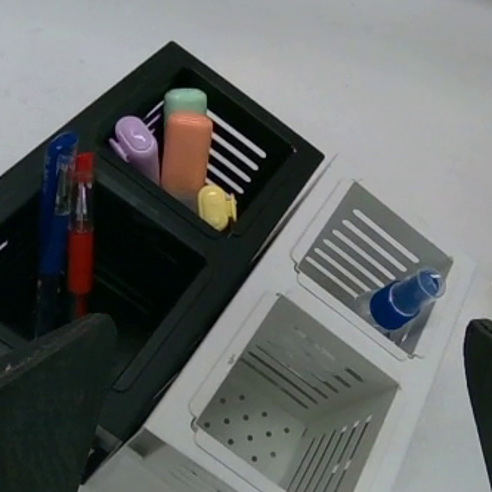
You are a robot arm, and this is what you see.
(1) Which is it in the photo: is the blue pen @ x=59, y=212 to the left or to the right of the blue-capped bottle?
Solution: left
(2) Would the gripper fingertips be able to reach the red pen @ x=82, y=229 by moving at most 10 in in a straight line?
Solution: yes
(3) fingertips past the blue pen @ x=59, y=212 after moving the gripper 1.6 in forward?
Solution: no
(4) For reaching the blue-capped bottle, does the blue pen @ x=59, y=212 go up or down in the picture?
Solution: down
